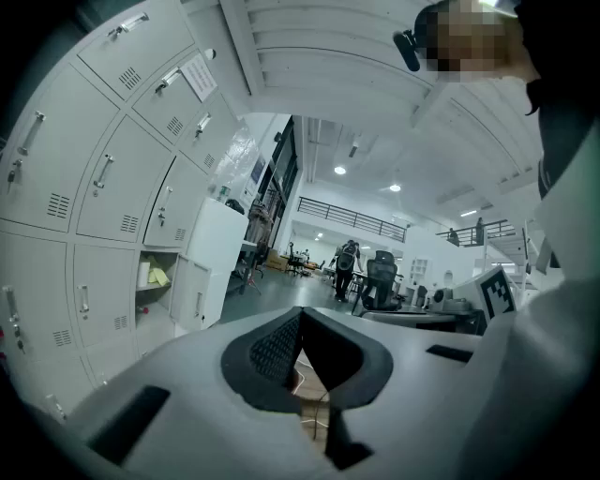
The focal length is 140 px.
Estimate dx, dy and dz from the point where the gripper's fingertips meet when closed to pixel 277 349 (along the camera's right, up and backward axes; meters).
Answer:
(-0.022, -0.013, 0.039)

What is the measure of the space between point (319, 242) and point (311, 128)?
13.393 ft

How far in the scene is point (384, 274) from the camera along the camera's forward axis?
1.74 metres

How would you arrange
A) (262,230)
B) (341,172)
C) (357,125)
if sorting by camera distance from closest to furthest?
(357,125), (262,230), (341,172)

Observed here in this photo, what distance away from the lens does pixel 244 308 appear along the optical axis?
63.22 inches

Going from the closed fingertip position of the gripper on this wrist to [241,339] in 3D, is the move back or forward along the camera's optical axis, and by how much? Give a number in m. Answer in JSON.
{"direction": "back", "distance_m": 0.051}

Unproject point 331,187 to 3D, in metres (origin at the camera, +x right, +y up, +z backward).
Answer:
(1.354, 2.228, -5.885)

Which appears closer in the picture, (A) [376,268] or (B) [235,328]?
(B) [235,328]

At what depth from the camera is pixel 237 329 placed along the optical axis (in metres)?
0.07

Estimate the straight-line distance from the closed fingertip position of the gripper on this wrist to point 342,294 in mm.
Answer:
3374

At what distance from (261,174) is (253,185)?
0.30 meters

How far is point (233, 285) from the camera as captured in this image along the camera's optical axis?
5.772 feet

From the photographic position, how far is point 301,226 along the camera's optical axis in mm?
5541

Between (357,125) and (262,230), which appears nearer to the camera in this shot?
(357,125)

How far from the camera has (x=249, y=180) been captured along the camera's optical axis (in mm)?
2031

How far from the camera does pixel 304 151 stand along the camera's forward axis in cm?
480.8

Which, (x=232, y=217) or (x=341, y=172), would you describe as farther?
(x=341, y=172)

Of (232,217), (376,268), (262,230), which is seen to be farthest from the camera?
(262,230)

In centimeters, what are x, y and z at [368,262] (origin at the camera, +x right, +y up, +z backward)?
(106.6, -37.4, -205.7)

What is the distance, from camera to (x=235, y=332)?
0.212 feet

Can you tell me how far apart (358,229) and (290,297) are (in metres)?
4.30

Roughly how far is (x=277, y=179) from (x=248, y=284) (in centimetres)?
305.5

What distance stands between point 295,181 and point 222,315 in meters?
5.16

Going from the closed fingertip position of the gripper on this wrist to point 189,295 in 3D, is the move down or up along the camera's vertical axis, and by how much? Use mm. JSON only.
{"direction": "down", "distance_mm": 267}

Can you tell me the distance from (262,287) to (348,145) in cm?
518.9

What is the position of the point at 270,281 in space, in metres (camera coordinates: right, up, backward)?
(-0.689, -1.012, -3.149)

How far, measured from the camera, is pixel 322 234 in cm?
555.2
